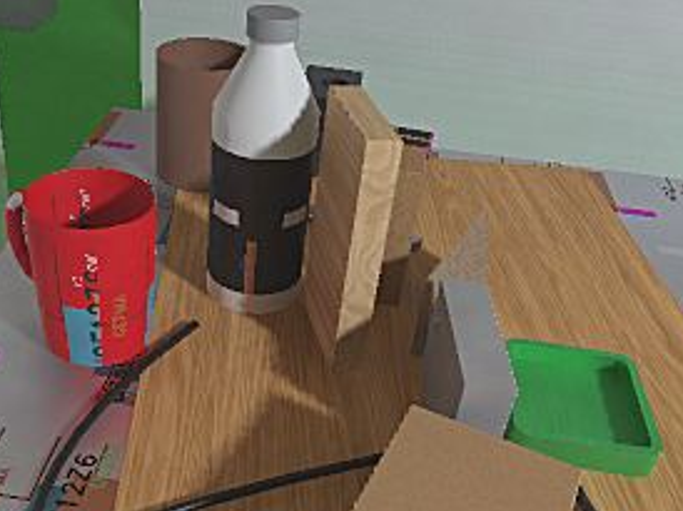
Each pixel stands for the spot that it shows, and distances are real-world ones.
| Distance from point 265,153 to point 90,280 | 0.12 m |
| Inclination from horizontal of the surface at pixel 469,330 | 0 deg |
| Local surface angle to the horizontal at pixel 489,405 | 90 deg |
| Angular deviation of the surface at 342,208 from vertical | 0 deg |
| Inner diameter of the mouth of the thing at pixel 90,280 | 0.07 m |
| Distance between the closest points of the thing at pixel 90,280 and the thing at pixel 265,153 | 0.05 m |
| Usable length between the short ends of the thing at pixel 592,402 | 0.08 m |
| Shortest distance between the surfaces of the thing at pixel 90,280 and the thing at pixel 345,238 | 0.10 m |
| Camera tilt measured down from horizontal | 31 deg |
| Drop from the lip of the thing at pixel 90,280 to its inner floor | 0.09 m |
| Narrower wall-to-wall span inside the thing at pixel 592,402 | 0.07 m |
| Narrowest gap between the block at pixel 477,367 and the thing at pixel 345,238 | 0.04 m |
